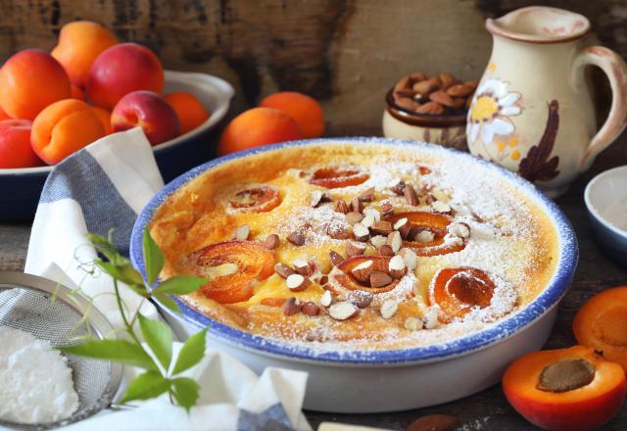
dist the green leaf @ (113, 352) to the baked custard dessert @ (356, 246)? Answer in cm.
Roughly 19.3 cm
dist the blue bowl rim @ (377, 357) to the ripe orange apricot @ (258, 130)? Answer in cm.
Roughly 27.6 cm
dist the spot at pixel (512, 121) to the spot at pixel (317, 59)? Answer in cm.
Roughly 21.0 cm
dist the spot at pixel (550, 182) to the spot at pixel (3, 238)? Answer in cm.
Roughly 37.4 cm
